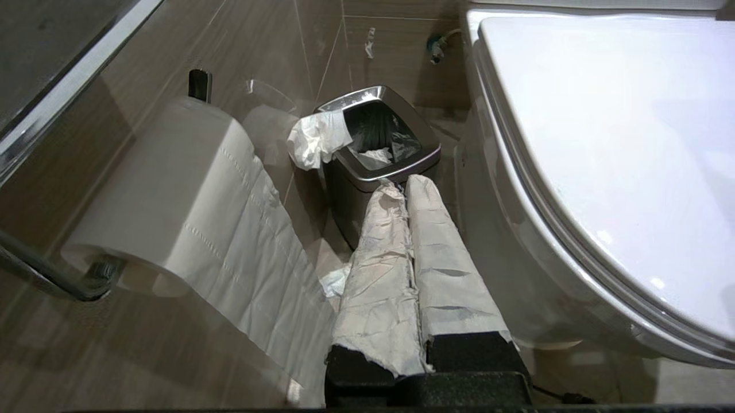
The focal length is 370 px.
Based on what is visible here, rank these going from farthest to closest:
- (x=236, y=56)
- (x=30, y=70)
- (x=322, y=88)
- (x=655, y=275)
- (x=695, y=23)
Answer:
(x=322, y=88) > (x=695, y=23) > (x=236, y=56) > (x=655, y=275) > (x=30, y=70)

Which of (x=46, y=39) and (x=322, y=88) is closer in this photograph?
(x=46, y=39)

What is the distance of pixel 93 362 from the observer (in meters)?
0.252

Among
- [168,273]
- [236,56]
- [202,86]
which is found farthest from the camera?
[236,56]

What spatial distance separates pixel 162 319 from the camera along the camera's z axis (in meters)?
0.324

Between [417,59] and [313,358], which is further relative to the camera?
[417,59]

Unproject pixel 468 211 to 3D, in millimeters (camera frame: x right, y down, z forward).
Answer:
(229, 1, 854)

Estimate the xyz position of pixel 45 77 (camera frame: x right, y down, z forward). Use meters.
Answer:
(-0.085, -0.035, 0.096)

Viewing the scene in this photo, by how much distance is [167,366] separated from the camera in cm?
33.5

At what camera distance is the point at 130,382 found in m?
0.290

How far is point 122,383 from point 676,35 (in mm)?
765

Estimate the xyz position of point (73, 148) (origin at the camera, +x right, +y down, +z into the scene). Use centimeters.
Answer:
(-17.9, -3.8, 22.2)

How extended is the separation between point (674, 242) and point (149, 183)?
0.428 metres

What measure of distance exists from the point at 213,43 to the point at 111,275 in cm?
26.7

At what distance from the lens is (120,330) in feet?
0.901

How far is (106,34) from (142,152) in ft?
0.321

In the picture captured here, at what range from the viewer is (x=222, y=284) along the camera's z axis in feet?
0.732

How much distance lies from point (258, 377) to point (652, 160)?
58.9cm

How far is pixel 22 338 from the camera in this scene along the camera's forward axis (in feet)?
0.666

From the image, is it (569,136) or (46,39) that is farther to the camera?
(569,136)

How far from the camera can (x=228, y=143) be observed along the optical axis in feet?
0.729

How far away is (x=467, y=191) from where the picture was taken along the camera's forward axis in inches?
34.36

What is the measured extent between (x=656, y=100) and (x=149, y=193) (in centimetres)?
54.2
